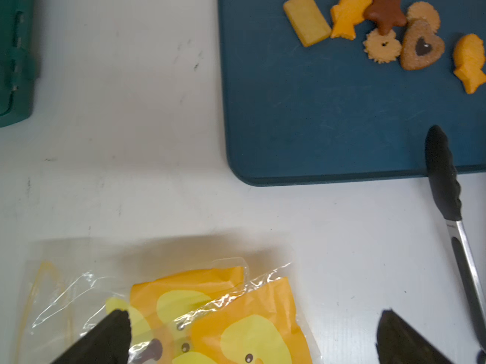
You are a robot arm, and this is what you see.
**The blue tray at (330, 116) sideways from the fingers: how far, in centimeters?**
8.7 cm right

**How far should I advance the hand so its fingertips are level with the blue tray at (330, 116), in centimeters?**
22.1 cm

